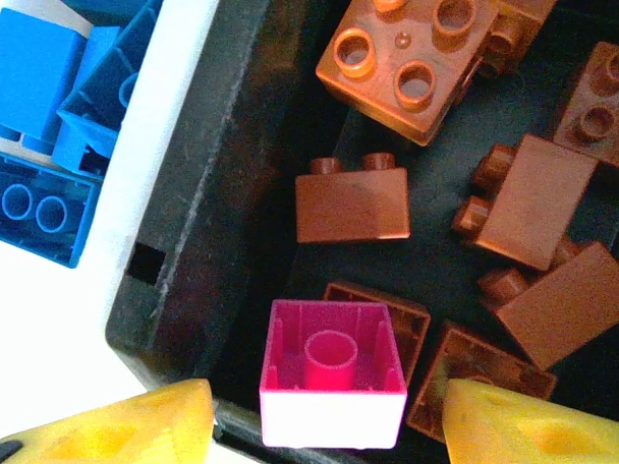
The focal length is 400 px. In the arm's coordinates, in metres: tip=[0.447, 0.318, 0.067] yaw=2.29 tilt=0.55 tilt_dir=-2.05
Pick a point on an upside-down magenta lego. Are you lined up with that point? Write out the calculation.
Upside-down magenta lego: pixel (334, 371)
Going straight down, the gripper lands at: (328, 399)
Offset right in the image: about 0.002 m
Offset up in the image: about 0.009 m
Image right, in the arm's axes = (cos(yaw), sin(yaw)) = (cos(2.29), sin(2.29)) = (-0.659, 0.752)
Image up, in the arm's axes = (-sin(yaw), cos(yaw)) = (-0.752, -0.659)
Move = offset right * image right + offset up * image up = 0.002 * (-0.659, 0.752) + 0.009 * (-0.752, -0.659) = (-0.008, -0.004) m
Target = tip + move = (0.447, 0.318) + (-0.008, -0.004) = (0.439, 0.314) m
Length of the move = sqrt((-0.008)^2 + (-0.004)^2) = 0.009 m
Lined up (within 0.02 m)? 0.009 < 0.02, so yes
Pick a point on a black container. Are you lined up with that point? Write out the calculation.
Black container: pixel (193, 234)
Going straight down, the gripper lands at: (328, 399)
Offset right in the image: about -0.021 m
Offset up in the image: about 0.037 m
Image right, in the arm's axes = (cos(yaw), sin(yaw)) = (cos(2.29), sin(2.29)) = (-0.659, 0.752)
Image up, in the arm's axes = (-sin(yaw), cos(yaw)) = (-0.752, -0.659)
Move = offset right * image right + offset up * image up = -0.021 * (-0.659, 0.752) + 0.037 * (-0.752, -0.659) = (-0.014, -0.040) m
Target = tip + move = (0.447, 0.318) + (-0.014, -0.040) = (0.433, 0.278) m
Length of the move = sqrt((-0.014)^2 + (-0.040)^2) = 0.042 m
Lined up (within 0.02 m)? 0.042 >= 0.02, so no
